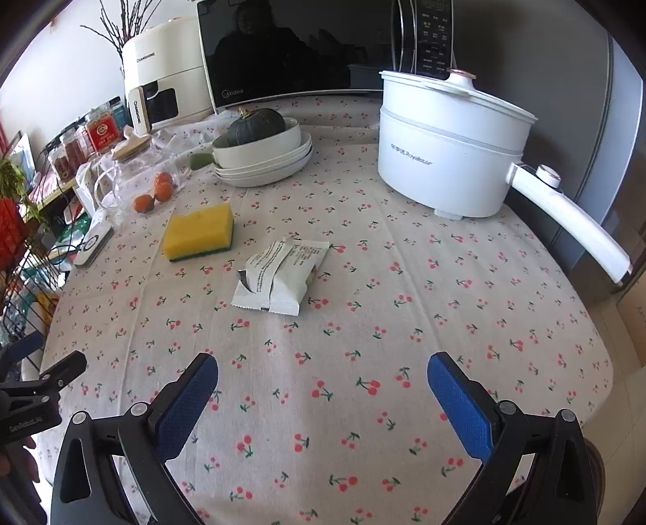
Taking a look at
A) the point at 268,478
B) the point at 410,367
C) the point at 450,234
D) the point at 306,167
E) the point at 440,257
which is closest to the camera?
the point at 268,478

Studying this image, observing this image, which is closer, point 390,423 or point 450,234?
point 390,423

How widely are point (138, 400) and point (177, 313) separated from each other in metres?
0.102

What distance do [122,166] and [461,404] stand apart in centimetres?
52.1

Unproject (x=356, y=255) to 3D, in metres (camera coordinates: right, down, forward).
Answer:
(0.035, -0.008, 0.268)

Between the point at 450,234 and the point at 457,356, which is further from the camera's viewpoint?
the point at 450,234

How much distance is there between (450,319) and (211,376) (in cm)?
19.9

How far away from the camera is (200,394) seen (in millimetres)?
83

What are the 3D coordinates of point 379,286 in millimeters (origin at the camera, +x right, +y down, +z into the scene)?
(53, 22, 236)

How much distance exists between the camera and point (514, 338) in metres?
0.185

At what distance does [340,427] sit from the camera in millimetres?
148

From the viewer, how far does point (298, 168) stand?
0.381 meters

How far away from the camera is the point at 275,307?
217 mm

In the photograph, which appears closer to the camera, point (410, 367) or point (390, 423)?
point (390, 423)

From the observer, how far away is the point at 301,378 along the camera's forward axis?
0.578ft

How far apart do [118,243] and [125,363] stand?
0.235m

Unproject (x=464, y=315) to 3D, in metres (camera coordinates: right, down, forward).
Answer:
(0.134, 0.047, 0.208)

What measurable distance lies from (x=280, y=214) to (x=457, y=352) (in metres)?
0.259

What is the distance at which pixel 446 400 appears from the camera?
8.1 cm

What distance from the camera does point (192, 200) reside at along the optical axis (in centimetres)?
37.6

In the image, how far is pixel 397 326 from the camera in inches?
8.07

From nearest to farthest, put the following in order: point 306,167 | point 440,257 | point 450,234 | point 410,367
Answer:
point 410,367
point 440,257
point 450,234
point 306,167

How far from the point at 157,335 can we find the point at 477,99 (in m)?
0.414
